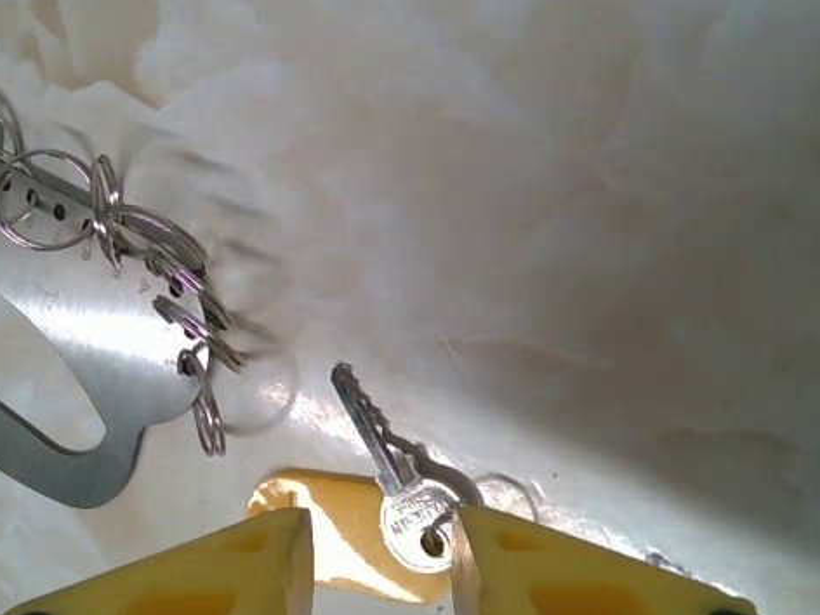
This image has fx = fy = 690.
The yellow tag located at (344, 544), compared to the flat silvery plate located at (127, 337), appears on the right side in the image.
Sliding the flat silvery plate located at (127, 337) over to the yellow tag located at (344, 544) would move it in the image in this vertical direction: down.
